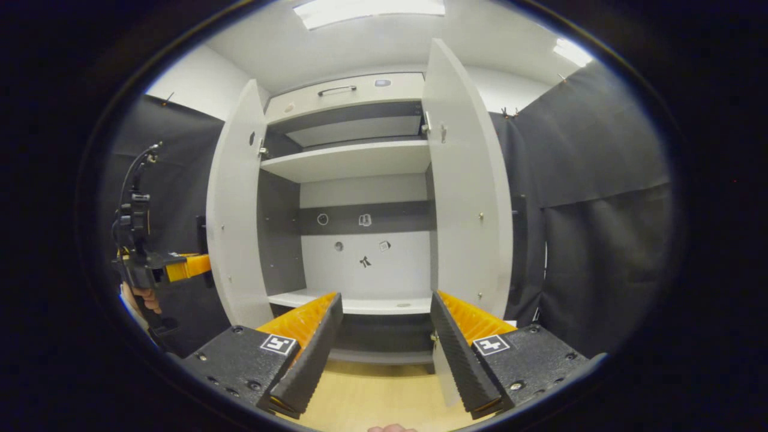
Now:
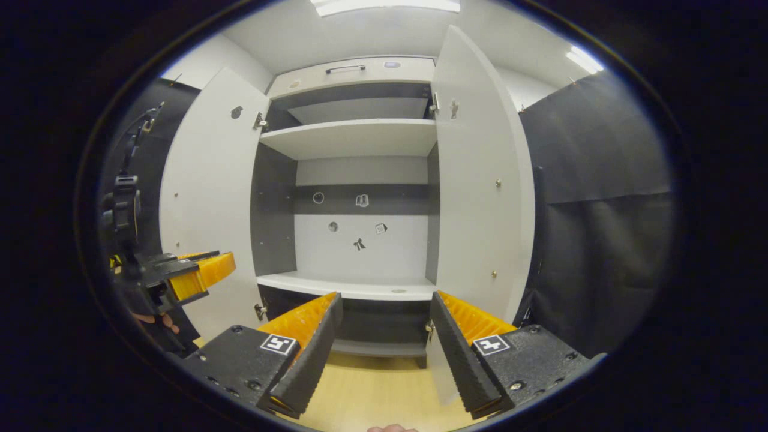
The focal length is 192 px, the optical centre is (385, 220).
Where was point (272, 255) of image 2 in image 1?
[281, 276]
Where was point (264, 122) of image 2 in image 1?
[263, 149]
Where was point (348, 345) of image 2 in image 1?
[359, 355]
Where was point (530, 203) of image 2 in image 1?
[508, 235]
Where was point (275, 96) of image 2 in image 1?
[271, 121]
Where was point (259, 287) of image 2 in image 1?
[271, 305]
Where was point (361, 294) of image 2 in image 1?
[368, 309]
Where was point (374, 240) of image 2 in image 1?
[379, 257]
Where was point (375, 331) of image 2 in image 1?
[384, 343]
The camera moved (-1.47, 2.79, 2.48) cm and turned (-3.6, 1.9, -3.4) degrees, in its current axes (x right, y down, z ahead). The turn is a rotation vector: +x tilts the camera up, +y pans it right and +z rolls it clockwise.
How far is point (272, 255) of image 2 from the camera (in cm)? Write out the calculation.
In image 1: (281, 276)
Lens distortion: too large to triangulate
Estimated depth ≈ 54.3 cm
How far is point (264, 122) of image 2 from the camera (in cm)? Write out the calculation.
In image 1: (263, 149)
Lens distortion: too large to triangulate
Estimated depth ≈ 39.0 cm
